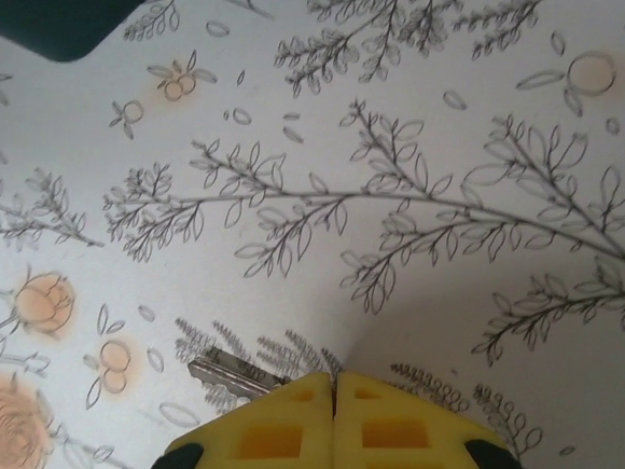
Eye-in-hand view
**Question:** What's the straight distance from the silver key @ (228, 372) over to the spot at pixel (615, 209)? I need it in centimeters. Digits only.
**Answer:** 9.4

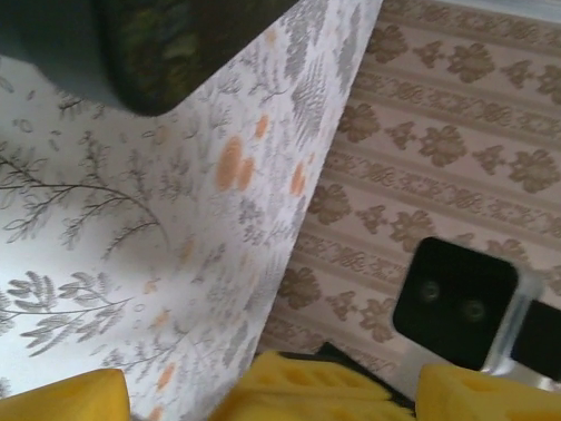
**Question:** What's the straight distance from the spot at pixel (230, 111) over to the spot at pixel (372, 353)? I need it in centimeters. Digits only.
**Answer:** 49.0

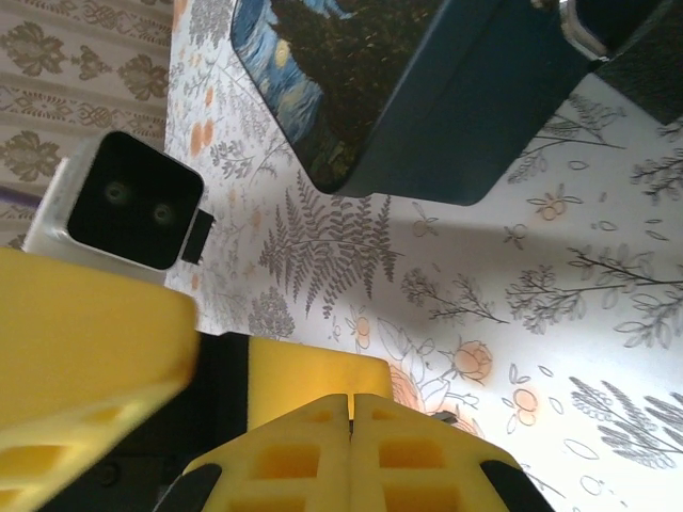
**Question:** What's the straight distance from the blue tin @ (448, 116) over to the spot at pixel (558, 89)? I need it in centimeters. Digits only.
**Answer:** 4.6

